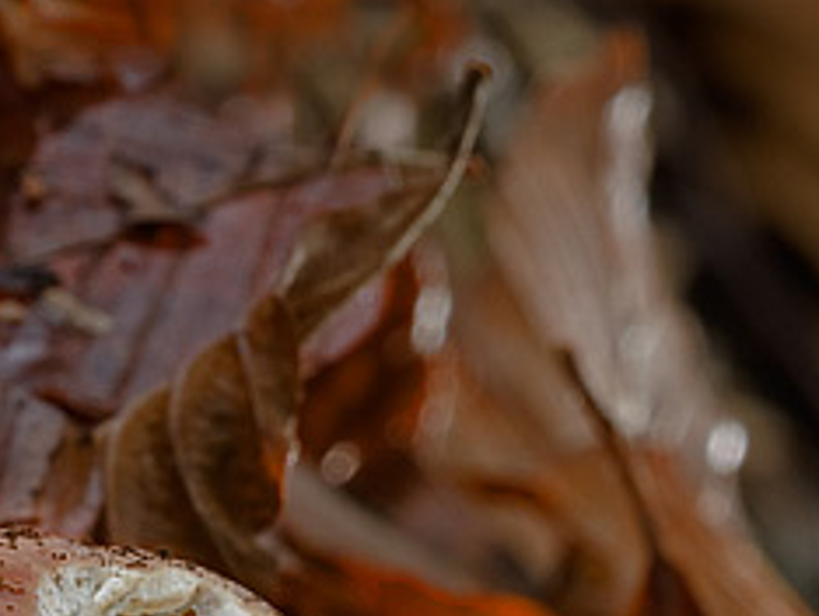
> how far away is the curled dead leaf seen at (253, 379) from the camera in this shot
1) 16.0 cm 2) 31.7 cm 3) 4.0 cm 4) 8.0 cm
2)
> Does the spot at (596, 197) appear closer to the camera than the spot at (96, 603) in this picture?
1) No 2) Yes
1)
> How far is the curled dead leaf seen at (253, 379) from the spot at (596, 197)?
1) 29.5 cm 2) 17.1 cm 3) 5.8 cm 4) 9.9 cm
2)
> camera to the spot at (113, 239) longer than camera to the spot at (575, 243)?
1) No 2) Yes
1)
> Measure the straight-line distance from the spot at (96, 603) to the spot at (575, 243).
1) 102.0 cm 2) 211.8 cm 3) 49.1 cm 4) 23.7 cm
4)
